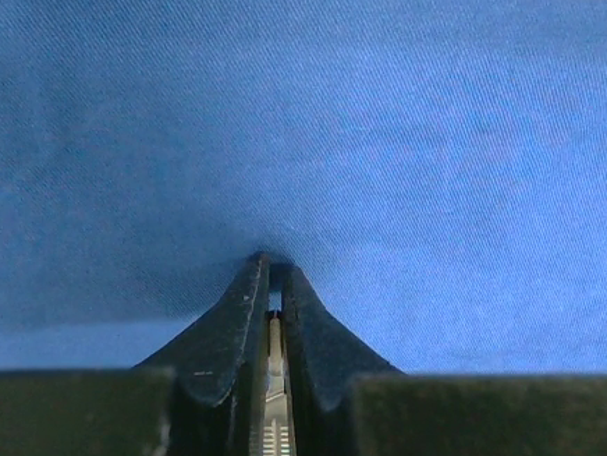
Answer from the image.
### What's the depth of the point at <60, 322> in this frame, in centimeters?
around 14.4 cm

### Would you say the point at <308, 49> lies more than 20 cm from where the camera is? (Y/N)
N

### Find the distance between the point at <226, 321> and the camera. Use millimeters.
around 99 mm

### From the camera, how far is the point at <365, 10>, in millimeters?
around 111 mm

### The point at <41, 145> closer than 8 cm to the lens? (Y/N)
N

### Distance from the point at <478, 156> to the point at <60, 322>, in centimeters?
around 11.6 cm

